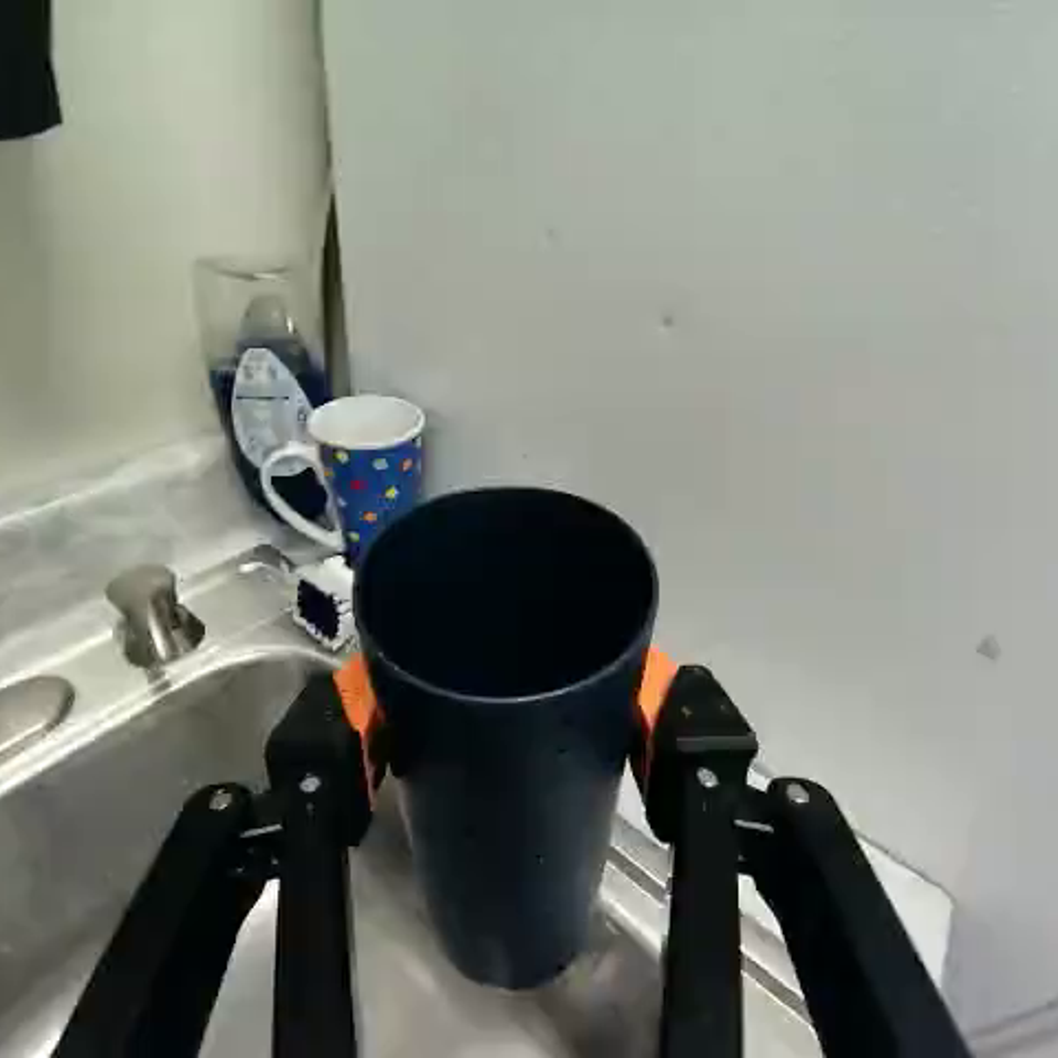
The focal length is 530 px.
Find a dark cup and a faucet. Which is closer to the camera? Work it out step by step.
Dark cup: pixel (505, 600), depth ≈ 18.0 cm
Faucet: pixel (162, 629), depth ≈ 37.7 cm
Depths: 18.0 < 37.7
Closer: dark cup
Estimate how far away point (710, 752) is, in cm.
11.8
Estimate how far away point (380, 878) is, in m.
0.454
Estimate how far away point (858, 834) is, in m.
0.329
